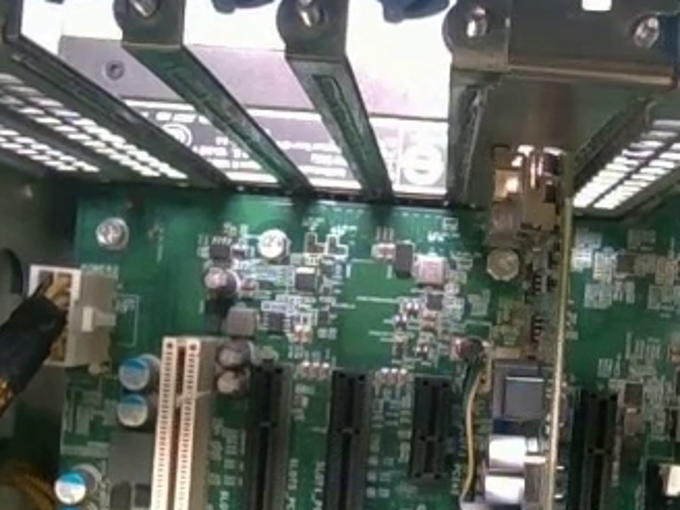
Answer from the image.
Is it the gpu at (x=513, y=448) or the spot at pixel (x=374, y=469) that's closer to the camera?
The gpu at (x=513, y=448).

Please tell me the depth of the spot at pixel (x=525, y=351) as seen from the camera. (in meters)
0.202 m.

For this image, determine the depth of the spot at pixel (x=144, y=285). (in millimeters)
215 mm.

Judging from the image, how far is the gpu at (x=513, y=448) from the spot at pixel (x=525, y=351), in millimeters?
60 mm.

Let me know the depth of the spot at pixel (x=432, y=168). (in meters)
0.198 m.

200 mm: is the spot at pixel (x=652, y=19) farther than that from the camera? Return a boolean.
False

